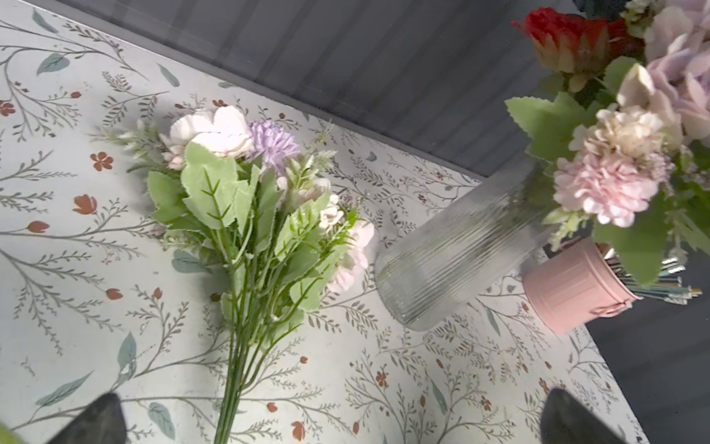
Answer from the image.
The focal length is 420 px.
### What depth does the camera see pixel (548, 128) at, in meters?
0.248 m.

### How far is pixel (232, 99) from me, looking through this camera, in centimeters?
43.6 cm.

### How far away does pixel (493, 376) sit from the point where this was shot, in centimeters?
48.5 cm.

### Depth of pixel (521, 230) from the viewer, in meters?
0.368 m.

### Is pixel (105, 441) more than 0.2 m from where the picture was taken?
No.

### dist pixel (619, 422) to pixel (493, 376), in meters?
0.253 m.

